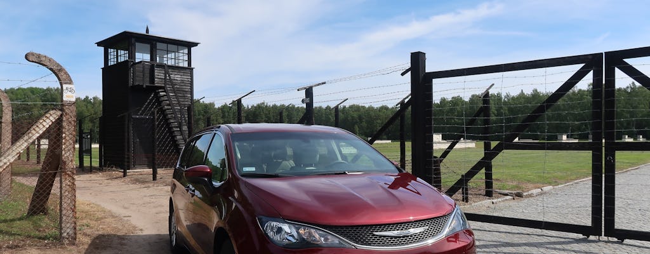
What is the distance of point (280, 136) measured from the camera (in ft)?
16.0

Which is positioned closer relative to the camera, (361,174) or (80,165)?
(361,174)

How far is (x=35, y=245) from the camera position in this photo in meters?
6.49

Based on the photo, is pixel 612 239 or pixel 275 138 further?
pixel 612 239

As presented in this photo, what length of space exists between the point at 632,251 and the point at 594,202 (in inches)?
27.9

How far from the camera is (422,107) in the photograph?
7.76 meters

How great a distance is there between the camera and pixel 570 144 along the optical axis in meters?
6.39

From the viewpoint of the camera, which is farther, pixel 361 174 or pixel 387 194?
pixel 361 174

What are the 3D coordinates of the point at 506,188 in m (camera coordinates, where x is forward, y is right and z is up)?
(12.34, 4.73, -1.60)

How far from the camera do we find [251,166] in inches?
169

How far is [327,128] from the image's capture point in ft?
17.8

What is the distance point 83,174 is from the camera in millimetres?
20094

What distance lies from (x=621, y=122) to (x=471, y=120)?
57.0 feet

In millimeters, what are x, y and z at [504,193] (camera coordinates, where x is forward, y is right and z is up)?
(11078, 4204, -1555)

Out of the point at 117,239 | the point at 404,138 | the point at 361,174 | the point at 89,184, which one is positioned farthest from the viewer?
the point at 89,184

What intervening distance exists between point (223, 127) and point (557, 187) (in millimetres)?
10978

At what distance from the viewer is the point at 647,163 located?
80.8 ft

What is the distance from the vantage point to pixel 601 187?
625 cm

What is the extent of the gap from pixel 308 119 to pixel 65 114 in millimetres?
5480

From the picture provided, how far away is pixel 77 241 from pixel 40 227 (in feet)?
3.43

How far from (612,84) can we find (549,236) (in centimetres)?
223

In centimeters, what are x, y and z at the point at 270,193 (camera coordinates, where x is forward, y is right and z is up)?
(359, -41, -51)

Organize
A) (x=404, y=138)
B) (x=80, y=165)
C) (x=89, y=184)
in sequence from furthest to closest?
(x=80, y=165) > (x=89, y=184) > (x=404, y=138)
